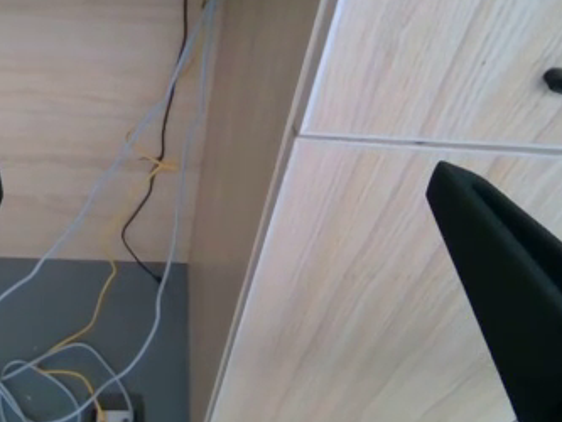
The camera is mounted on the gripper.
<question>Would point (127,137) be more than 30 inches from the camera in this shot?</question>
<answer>Yes</answer>
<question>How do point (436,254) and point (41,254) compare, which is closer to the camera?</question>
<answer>Point (436,254)</answer>
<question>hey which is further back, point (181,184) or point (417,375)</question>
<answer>Point (181,184)</answer>
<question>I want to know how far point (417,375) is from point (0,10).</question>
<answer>31.7 inches</answer>
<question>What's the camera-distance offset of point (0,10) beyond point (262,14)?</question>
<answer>11.4 inches</answer>
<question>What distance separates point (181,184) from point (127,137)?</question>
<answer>6.3 inches</answer>
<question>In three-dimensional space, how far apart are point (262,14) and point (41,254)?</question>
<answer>37.7 inches</answer>
